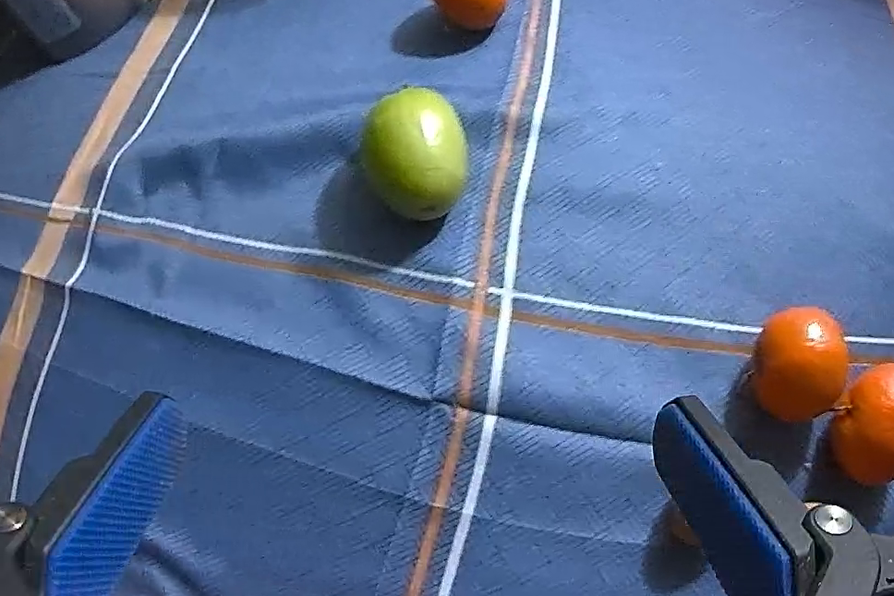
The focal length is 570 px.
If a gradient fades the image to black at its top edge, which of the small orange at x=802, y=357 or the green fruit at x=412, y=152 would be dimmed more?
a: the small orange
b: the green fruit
b
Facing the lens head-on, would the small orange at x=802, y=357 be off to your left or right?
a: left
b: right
a
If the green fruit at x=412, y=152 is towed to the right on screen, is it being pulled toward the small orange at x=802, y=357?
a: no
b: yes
b
